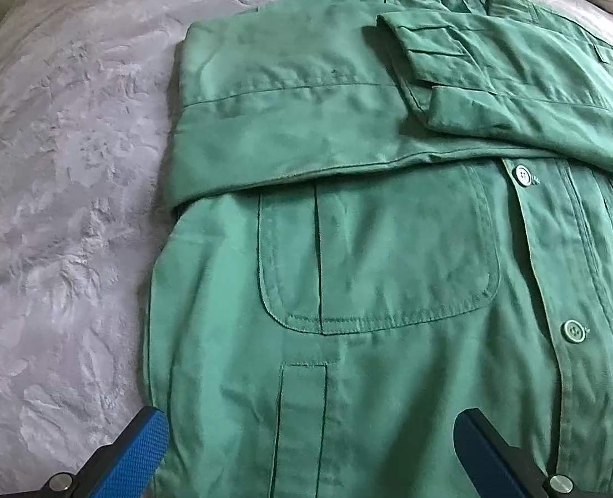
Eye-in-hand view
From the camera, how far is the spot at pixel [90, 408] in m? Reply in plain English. Maybe 0.170 m.
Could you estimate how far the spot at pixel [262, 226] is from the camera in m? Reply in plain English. About 0.203 m from the camera.
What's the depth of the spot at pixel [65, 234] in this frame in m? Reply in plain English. Its depth is about 0.223 m.
